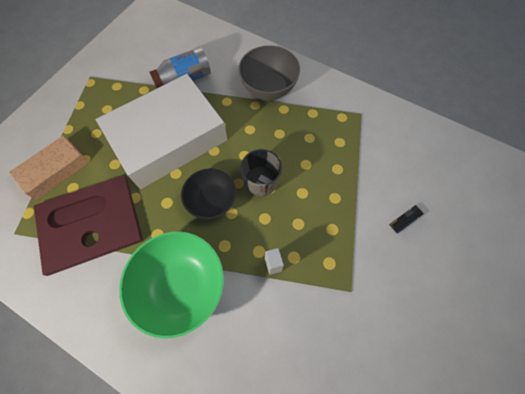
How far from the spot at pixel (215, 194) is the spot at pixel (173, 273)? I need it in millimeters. 133
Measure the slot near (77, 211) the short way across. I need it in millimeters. 33
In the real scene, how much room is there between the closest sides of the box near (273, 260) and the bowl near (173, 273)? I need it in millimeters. 60
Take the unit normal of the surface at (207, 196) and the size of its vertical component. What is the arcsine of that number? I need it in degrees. 90
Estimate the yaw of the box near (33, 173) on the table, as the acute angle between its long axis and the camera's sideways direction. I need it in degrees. 45
